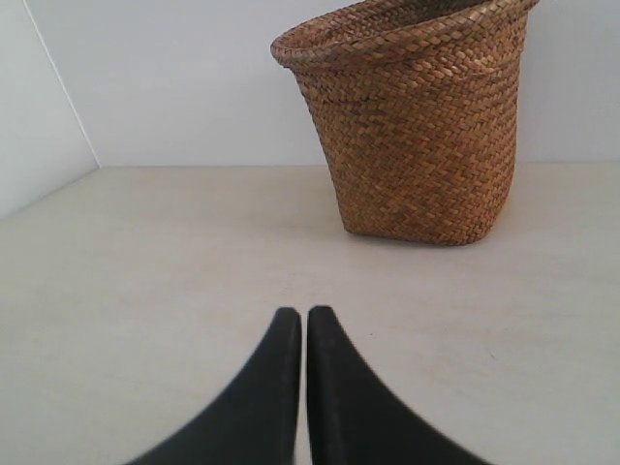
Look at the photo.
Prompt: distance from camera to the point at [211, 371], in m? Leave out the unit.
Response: 0.426

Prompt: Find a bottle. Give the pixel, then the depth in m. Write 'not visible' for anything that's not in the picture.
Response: not visible

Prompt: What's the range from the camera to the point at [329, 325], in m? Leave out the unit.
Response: 0.105

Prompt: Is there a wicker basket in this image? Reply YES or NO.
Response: YES.

